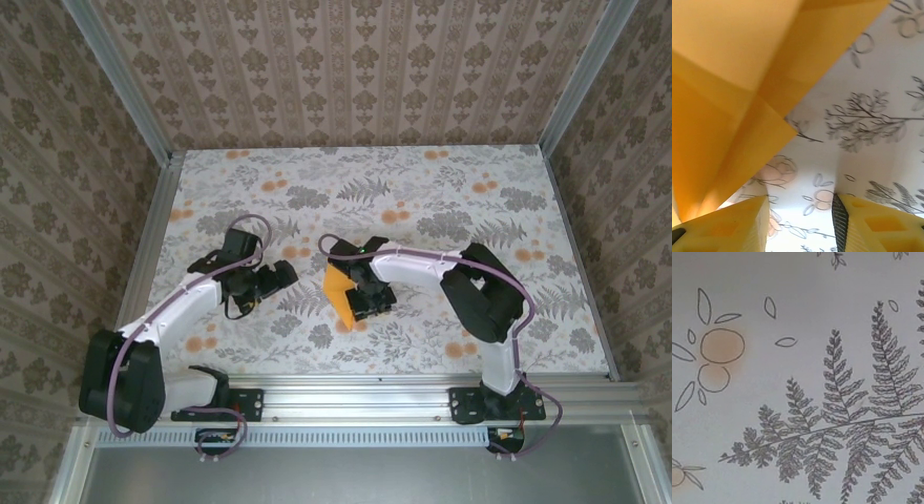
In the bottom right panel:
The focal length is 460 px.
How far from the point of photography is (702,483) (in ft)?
0.50

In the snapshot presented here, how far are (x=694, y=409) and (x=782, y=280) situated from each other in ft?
0.15

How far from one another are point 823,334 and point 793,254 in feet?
0.09

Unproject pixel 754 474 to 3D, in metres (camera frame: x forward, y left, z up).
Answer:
(0.157, 0.014, -0.031)

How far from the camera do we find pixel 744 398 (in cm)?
14.6

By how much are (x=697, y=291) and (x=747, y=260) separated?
0.66 inches

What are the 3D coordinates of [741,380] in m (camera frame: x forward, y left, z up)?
(0.143, 0.017, 0.000)

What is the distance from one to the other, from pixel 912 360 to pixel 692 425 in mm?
78

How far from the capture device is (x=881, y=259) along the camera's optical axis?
145 millimetres

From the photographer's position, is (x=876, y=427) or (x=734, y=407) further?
(x=876, y=427)

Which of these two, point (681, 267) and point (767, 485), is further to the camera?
point (767, 485)

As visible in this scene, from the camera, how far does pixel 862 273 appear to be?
14.4 cm

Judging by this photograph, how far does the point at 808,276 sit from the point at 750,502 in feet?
0.26

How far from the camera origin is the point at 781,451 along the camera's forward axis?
0.515 ft

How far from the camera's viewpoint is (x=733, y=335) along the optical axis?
0.451ft

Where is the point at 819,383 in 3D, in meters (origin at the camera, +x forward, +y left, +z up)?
(0.153, -0.007, -0.002)

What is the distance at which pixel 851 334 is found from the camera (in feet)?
0.49

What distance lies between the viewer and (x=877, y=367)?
15.9 cm

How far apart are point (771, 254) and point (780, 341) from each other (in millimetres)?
27

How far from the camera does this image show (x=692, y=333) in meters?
0.13
